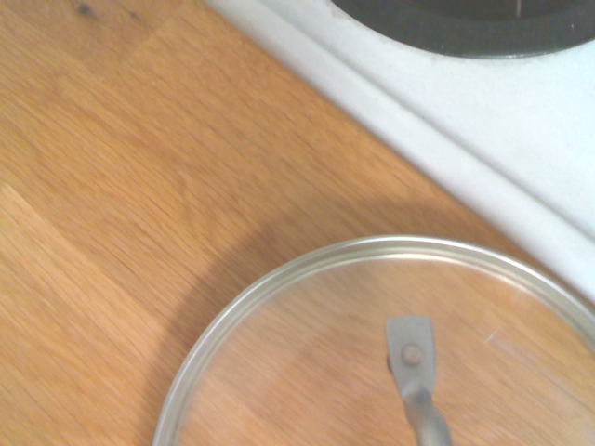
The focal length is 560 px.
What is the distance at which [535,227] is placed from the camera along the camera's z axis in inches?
8.05

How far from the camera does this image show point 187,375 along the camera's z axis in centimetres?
19.3

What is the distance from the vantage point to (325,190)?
21.5 cm

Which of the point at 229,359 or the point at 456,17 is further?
the point at 456,17

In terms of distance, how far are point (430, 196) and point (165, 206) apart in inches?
3.99

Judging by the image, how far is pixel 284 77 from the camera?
0.228 metres

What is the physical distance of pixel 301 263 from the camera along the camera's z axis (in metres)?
0.202

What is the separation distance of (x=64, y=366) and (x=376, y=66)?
0.165 meters

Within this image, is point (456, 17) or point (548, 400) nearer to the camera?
point (548, 400)

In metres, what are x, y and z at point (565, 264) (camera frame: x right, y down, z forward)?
(0.094, 0.016, 0.201)

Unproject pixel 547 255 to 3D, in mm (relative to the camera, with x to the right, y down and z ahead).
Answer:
(89, 14, 203)

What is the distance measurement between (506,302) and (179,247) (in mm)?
120

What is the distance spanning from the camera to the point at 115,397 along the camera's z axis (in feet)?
0.654

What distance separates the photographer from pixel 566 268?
200 millimetres

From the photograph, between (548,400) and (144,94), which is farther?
(144,94)

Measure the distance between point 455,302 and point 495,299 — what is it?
0.014 meters

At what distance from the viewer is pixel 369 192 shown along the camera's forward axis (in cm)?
21.5

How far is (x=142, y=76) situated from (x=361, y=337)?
13.5 centimetres

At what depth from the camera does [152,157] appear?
221 millimetres

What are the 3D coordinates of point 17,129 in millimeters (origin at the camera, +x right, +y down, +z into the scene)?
(-112, -35, 226)

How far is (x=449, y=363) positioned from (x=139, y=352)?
0.359ft
